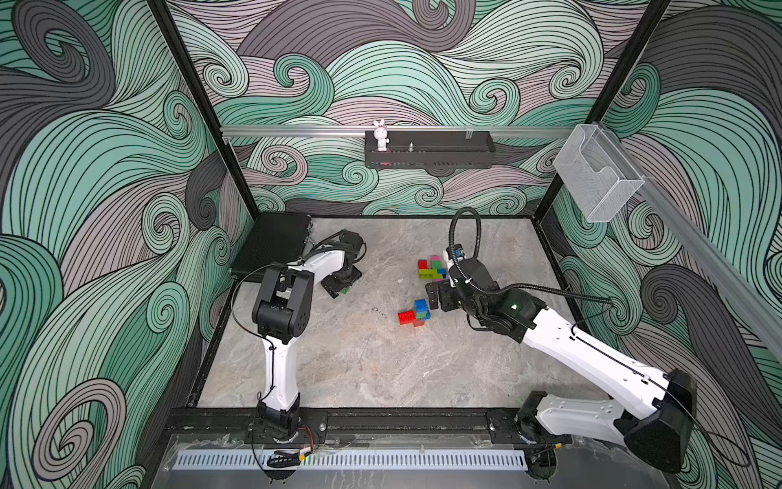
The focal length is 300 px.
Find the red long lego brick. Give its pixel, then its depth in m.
(407, 317), 0.886 m
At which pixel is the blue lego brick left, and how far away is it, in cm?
(420, 304), 85.0 cm
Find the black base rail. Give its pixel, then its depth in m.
(466, 425), 0.764 m
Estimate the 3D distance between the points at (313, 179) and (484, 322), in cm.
85.2
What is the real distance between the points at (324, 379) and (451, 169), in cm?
83.0
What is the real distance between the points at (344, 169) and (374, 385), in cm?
74.0
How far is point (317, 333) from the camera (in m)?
0.918
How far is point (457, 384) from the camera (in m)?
0.818
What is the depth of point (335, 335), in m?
0.910
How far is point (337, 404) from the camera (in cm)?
79.8
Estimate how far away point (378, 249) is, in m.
1.128
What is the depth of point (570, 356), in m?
0.465
